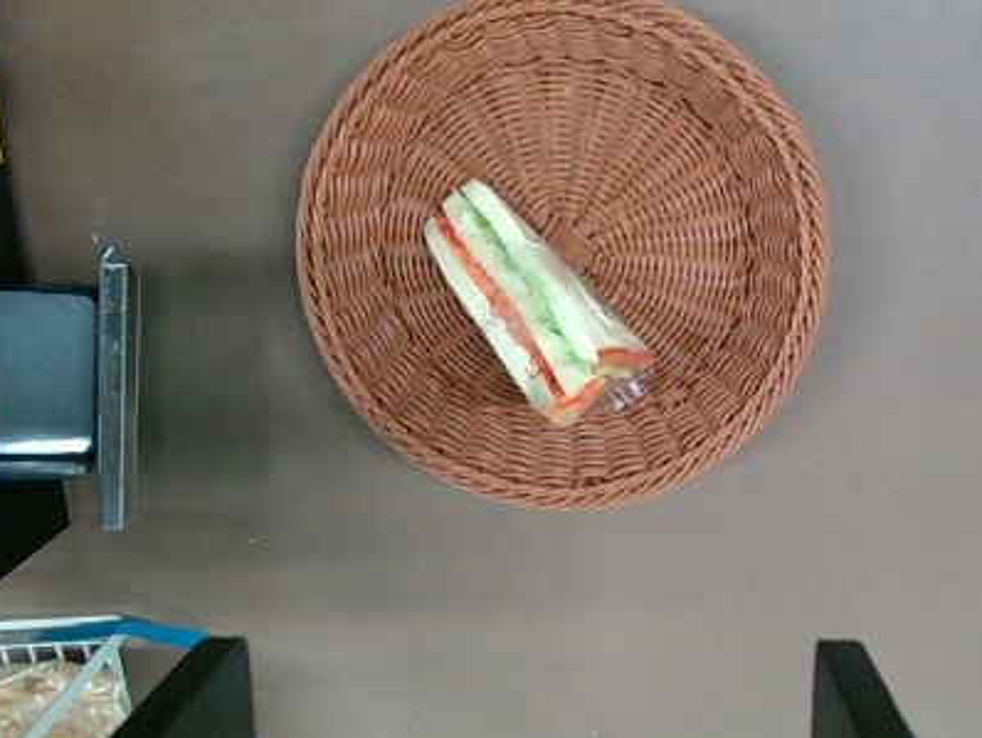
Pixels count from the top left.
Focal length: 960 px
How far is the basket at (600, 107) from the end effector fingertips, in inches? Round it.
It measures 17 in.
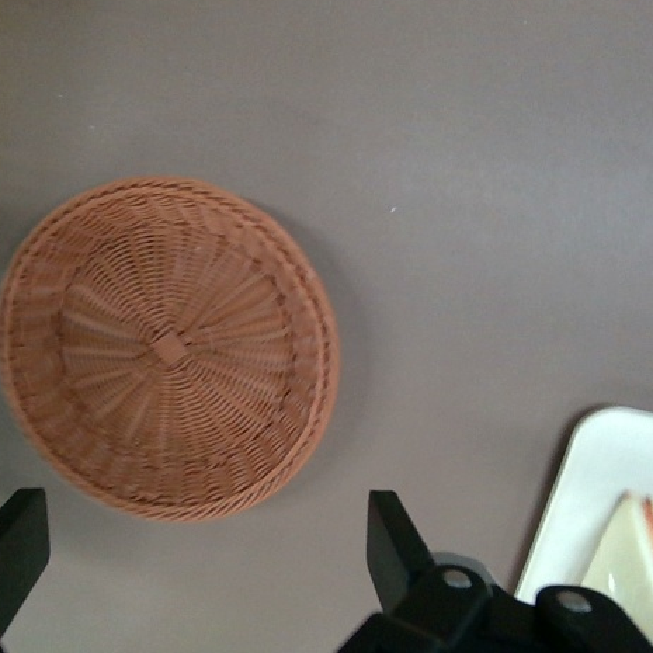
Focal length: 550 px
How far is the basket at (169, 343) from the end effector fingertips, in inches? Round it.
It measures 13 in.
